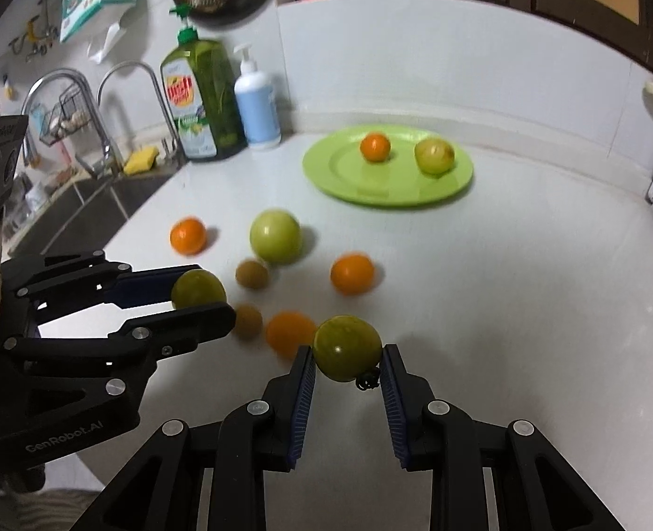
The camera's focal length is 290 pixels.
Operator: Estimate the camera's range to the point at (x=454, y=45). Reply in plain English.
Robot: In this image, the depth of the point at (x=454, y=45) is roughly 12 inches.
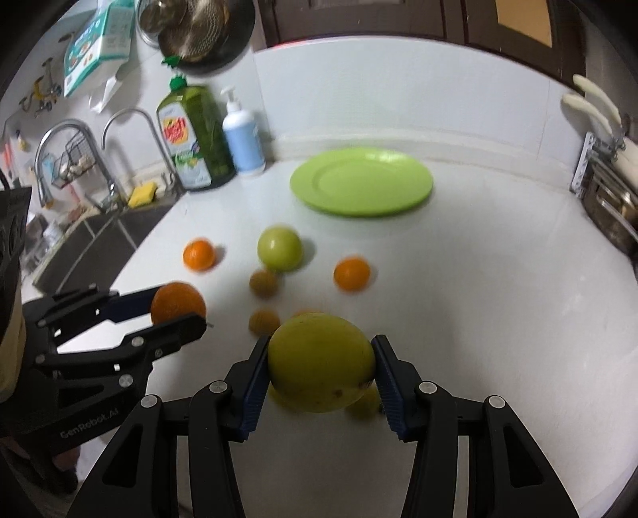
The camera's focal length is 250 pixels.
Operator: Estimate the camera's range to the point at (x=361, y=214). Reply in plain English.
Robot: In this image, the depth of the point at (x=361, y=214) is roughly 12 inches.
